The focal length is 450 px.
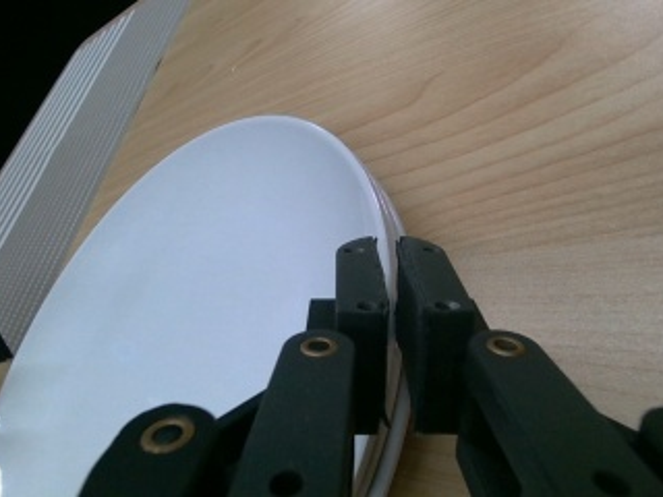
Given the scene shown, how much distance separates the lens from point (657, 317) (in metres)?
0.100

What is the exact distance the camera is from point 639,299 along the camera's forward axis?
4.08 inches

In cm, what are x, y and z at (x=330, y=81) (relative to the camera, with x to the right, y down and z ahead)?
(0.0, -8.4, 22.6)

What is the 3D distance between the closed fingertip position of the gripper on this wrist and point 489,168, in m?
0.061

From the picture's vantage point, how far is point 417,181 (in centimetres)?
16.2

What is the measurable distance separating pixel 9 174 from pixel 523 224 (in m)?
0.623

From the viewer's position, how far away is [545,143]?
0.138 metres

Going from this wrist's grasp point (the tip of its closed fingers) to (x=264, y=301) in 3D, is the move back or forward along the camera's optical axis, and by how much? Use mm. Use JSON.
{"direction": "forward", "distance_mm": 57}

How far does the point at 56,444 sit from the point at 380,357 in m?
0.184

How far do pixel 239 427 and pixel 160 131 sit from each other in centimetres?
31.2

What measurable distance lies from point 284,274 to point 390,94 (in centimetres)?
9.1

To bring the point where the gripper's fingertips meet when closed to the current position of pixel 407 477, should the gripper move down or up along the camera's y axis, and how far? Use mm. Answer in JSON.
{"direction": "down", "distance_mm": 54}

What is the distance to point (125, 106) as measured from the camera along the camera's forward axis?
0.407 m

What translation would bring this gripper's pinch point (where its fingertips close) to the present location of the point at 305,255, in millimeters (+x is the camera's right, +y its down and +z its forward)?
(-23, -4, 52)

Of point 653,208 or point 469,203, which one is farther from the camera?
point 469,203

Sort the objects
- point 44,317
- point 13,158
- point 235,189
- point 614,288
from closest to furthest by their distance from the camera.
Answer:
point 614,288, point 235,189, point 44,317, point 13,158

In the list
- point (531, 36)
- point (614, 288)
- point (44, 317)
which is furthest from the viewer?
point (44, 317)

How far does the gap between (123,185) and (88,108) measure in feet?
0.716

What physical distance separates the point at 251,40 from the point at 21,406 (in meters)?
0.253

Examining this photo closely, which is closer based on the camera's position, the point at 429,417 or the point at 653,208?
the point at 429,417

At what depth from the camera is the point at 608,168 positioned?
0.122 meters

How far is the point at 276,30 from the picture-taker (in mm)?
294

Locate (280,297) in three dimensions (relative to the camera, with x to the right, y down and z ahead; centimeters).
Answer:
(-1.8, 1.8, 16.5)

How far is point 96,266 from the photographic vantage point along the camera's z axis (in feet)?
0.749

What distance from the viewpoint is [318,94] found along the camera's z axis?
0.228m

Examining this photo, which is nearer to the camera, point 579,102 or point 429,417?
point 429,417

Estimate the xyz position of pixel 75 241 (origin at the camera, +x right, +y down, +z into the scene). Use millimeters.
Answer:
(-183, -5, 329)
